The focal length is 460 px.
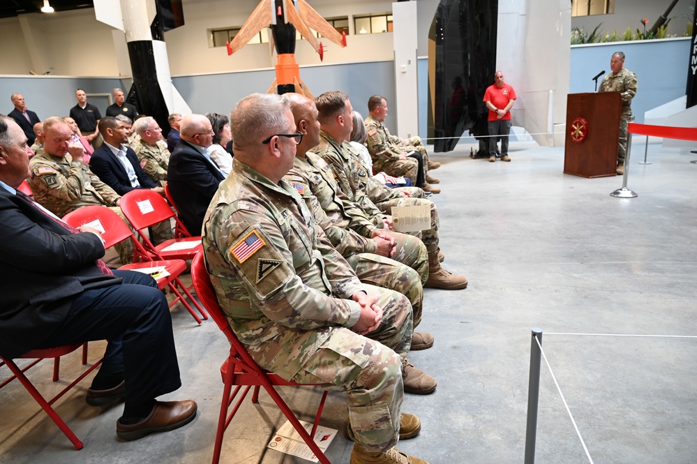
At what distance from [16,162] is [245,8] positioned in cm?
1578

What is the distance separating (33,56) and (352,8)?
1174 centimetres

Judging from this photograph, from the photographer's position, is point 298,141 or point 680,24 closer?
point 298,141

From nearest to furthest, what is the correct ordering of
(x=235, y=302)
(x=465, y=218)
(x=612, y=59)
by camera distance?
(x=235, y=302), (x=465, y=218), (x=612, y=59)

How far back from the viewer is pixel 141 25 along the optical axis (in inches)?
372

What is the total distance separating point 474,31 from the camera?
9148mm

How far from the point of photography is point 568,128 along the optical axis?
683cm

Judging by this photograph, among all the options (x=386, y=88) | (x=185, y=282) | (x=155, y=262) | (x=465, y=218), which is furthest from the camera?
(x=386, y=88)

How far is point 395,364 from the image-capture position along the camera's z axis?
1.54 meters

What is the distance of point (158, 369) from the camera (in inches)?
79.0

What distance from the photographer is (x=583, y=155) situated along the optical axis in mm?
6832

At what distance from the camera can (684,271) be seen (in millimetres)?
3439

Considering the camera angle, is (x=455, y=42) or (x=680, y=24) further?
(x=680, y=24)

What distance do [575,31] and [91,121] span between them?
11.8 meters

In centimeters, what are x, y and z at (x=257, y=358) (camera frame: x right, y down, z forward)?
(-32, 45, 162)

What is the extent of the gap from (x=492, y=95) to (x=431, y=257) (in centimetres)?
665

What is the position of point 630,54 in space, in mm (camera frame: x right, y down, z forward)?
(6354, -4010, 10320)

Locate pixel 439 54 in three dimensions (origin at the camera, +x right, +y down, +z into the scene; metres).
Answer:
(1.82, -3.58, 9.20)

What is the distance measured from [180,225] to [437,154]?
315 inches

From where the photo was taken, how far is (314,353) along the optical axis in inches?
60.9

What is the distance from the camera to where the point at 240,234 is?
1.47 m

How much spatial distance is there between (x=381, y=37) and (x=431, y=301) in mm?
14534

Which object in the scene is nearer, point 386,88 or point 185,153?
point 185,153
